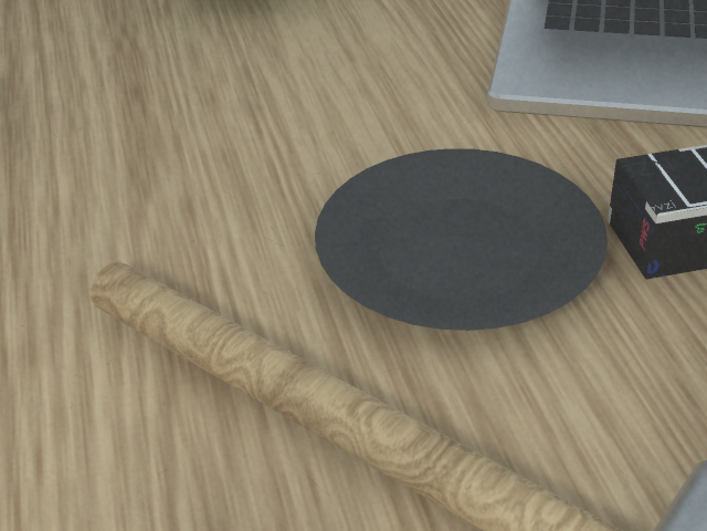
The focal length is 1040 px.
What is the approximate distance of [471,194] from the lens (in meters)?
0.555

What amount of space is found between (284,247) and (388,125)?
0.125 m

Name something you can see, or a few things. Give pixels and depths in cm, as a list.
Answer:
- plate (461, 239): 52.8 cm

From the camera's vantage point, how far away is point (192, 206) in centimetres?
56.7

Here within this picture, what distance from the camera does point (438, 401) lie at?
451mm

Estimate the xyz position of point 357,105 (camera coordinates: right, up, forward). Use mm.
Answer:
(2, 98, 639)

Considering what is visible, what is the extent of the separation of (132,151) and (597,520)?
0.360 meters

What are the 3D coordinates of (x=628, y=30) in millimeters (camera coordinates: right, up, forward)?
(177, 151, 669)

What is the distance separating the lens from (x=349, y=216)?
535mm

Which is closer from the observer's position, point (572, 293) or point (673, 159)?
point (572, 293)

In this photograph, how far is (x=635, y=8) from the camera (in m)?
0.692

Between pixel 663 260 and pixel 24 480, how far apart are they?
306 mm

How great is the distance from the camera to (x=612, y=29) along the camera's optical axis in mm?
671

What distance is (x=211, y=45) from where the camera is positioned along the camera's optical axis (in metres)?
0.706

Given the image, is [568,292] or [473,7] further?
[473,7]

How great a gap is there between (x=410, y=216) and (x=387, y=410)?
0.511 feet

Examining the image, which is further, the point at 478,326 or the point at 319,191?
the point at 319,191

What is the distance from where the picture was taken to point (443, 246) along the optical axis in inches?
20.67
